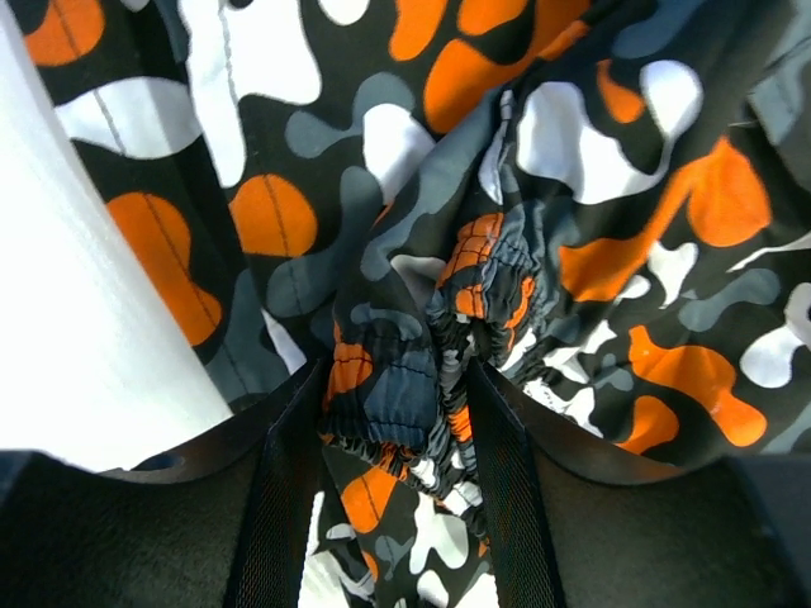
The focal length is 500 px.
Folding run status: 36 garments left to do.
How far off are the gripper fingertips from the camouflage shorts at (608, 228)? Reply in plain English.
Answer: The camouflage shorts at (608, 228) sits 7.3 centimetres from the gripper's fingertips.
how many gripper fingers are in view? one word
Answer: Two
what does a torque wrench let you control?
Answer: It lets you tighten a fastener to a set torque.
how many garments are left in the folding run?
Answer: There are 36 garments left.
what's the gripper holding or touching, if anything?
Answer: bunched patterned fabric
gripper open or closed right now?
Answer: It's mostly closed, with the fingertips close together.
